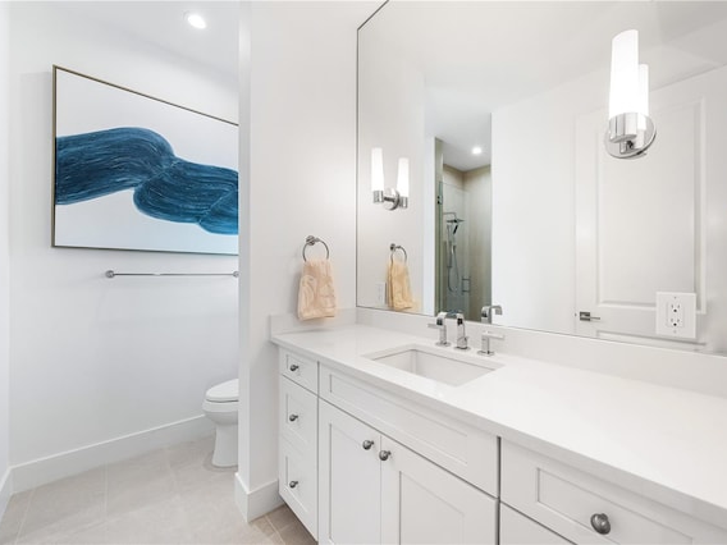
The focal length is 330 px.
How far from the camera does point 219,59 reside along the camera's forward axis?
2.26 metres

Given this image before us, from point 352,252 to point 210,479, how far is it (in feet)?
4.79

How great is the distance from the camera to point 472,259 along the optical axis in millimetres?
1399

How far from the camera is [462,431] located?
735 millimetres

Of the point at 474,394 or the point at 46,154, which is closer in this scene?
the point at 474,394

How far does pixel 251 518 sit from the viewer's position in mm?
1474

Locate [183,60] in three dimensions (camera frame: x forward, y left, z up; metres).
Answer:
(2.23, 1.20, 1.42)

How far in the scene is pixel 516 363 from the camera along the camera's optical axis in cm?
107

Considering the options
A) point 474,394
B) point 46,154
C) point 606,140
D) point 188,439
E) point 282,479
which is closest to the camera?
point 474,394

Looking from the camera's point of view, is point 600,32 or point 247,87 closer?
point 600,32

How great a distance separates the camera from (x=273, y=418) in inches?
60.6

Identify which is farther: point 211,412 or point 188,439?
point 188,439

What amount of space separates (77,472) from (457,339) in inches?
86.8

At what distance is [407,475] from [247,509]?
101cm

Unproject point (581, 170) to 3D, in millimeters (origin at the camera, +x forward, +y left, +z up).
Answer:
(1071, -739, 344)

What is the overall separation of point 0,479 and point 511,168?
2.67m

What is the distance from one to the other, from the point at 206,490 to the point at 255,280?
1.14m

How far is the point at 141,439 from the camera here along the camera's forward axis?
206 cm

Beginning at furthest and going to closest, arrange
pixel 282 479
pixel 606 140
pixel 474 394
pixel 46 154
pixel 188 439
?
pixel 188 439 → pixel 46 154 → pixel 282 479 → pixel 606 140 → pixel 474 394

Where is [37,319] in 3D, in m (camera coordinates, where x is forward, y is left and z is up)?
(1.78, 1.71, -0.25)

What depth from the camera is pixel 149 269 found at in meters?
2.11

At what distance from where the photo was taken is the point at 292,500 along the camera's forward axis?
1.39 metres

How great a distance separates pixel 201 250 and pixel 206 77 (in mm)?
1216
